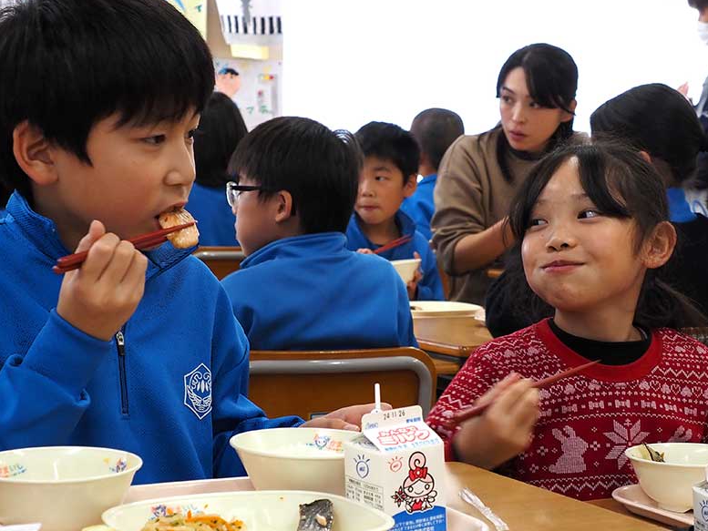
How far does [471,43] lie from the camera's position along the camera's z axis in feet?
26.2

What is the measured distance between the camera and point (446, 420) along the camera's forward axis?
1.44 m

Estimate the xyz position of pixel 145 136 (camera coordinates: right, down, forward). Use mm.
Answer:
(-231, -143, 1276)

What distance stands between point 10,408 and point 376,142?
3038mm

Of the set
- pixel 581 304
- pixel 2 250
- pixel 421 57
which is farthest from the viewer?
pixel 421 57

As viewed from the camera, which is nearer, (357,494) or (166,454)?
(357,494)

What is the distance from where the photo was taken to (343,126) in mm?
7424

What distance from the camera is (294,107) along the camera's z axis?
24.1 ft

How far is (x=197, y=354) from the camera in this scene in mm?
1375

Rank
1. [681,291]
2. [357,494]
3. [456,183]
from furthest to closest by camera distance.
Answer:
[456,183] → [681,291] → [357,494]

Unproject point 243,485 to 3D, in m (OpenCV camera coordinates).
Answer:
(-0.11, 0.22, 1.15)

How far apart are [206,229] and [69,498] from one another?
2925 mm

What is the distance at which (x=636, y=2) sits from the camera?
8757 mm

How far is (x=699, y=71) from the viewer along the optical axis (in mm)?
8771

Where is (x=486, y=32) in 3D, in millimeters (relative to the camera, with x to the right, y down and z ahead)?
(911, -1611, 8046)

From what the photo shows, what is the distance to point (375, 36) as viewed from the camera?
7.65 m

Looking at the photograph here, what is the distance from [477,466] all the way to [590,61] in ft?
24.9

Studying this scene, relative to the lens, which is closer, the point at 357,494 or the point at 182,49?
the point at 357,494

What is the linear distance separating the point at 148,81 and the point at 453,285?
110 inches

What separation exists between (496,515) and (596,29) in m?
7.97

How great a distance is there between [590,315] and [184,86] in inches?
31.6

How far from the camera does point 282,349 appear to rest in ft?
7.82

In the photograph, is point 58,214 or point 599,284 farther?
point 599,284
